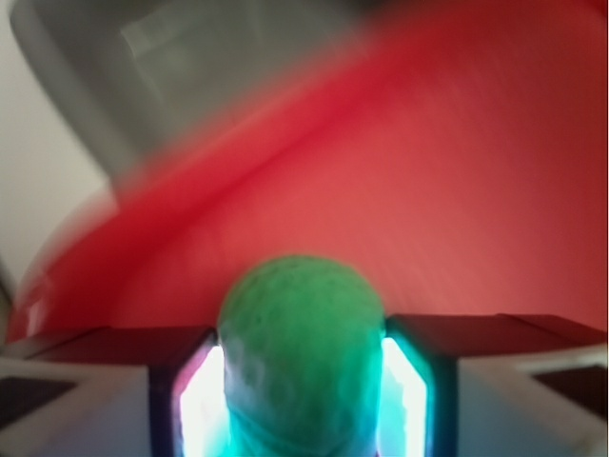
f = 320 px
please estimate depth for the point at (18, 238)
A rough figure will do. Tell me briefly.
Estimated at 16 centimetres.
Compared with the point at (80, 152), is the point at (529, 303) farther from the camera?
No
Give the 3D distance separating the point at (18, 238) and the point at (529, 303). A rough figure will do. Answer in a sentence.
They're about 26 centimetres apart.
